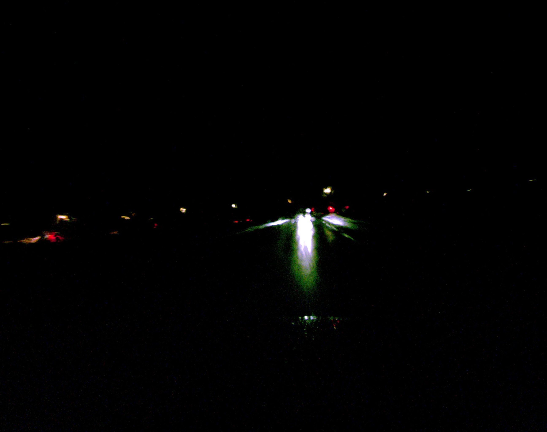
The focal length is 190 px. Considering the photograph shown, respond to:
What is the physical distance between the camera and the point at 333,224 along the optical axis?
76.4 ft

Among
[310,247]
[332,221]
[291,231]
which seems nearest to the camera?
[310,247]

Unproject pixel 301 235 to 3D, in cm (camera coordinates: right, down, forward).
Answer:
(211, 138, 1505)

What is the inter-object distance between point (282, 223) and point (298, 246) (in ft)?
61.2

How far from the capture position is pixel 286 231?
18991 mm

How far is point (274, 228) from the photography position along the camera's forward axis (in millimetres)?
22657

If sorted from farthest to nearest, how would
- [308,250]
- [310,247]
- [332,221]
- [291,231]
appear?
[332,221], [291,231], [310,247], [308,250]

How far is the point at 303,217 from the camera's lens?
157 feet

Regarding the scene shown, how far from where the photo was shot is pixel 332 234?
49.3ft

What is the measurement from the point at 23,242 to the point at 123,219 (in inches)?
1447

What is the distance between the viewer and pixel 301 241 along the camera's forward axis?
12.2m

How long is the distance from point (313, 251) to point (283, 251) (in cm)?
143

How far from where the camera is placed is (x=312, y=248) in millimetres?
9480

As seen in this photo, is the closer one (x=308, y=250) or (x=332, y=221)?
(x=308, y=250)

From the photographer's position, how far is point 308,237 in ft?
43.9

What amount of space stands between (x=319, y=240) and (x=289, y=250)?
390 centimetres

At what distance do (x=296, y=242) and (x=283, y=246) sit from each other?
1724 millimetres

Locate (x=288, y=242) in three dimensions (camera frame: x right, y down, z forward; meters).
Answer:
(0.82, 1.47, 11.56)

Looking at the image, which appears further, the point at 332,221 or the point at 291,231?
the point at 332,221

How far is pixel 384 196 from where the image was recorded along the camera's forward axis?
78478 millimetres

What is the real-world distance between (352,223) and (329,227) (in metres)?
10.1

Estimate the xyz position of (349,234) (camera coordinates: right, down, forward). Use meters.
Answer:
(5.10, 1.14, 13.09)
